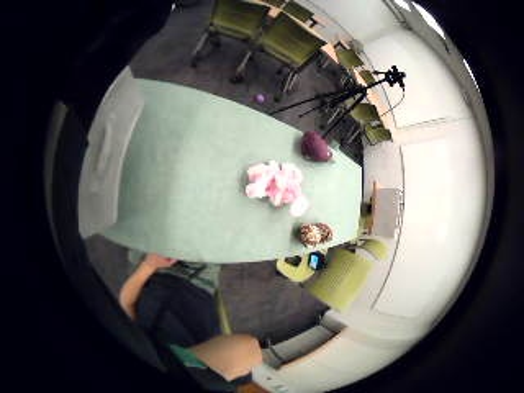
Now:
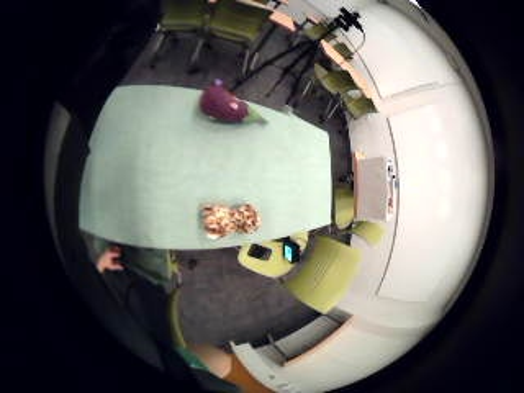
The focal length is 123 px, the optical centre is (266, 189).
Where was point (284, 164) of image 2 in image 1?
[338, 194]
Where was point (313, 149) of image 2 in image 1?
[353, 182]
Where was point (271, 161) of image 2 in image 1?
[332, 192]
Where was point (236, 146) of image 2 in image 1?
[316, 180]
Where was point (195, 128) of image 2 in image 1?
[293, 162]
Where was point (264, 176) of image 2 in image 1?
[328, 202]
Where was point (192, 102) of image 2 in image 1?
[292, 141]
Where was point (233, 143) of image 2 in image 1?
[315, 177]
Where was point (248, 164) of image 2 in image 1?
[321, 194]
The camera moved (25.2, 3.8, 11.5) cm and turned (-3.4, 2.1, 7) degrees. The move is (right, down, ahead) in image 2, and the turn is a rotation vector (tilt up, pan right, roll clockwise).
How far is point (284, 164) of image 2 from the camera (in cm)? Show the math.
Match in image 1: (338, 194)
Lens distortion: too large to triangulate
Depth ~ 42.0 cm
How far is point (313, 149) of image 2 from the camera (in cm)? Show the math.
Match in image 1: (353, 182)
Lens distortion: too large to triangulate
Depth ~ 50.5 cm
